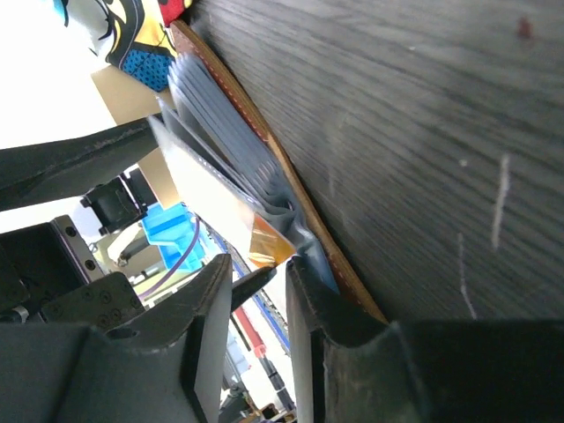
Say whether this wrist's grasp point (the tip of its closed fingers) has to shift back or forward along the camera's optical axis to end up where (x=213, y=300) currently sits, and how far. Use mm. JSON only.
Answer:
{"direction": "back", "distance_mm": 51}

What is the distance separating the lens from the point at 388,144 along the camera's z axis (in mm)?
72

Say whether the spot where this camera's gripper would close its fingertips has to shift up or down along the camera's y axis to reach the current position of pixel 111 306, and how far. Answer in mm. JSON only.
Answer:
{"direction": "down", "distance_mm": 26}

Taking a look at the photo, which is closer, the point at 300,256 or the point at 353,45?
the point at 353,45

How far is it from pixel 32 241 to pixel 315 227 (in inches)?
5.78

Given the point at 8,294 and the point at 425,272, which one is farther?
the point at 8,294

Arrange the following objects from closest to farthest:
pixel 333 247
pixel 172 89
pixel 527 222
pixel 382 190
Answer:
pixel 527 222 → pixel 382 190 → pixel 333 247 → pixel 172 89

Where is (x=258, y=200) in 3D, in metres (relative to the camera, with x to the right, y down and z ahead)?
(-0.008, -0.004, 0.127)

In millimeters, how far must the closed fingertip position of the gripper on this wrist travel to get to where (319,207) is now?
42

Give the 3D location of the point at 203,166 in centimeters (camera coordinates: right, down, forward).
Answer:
(-2.9, -1.6, 13.9)

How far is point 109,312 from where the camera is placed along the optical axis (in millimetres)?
178

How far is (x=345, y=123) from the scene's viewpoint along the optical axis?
0.082 m

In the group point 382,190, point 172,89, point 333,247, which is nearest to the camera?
point 382,190

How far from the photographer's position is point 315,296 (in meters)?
0.099

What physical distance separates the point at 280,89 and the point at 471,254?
0.062 m

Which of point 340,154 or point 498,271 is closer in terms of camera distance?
point 498,271

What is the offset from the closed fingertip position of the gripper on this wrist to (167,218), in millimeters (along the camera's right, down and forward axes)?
(-285, -3, 823)

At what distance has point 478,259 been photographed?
65mm

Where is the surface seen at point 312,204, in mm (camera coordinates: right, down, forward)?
(10, -2, 122)

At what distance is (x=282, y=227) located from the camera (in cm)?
12.5

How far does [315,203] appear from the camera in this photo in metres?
0.121

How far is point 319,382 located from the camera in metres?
0.066

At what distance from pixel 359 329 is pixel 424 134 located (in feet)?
0.132

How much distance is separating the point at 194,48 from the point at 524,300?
124 mm

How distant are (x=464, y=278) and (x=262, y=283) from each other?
101mm

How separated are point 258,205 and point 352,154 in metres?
0.047

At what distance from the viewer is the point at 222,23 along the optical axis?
0.377ft
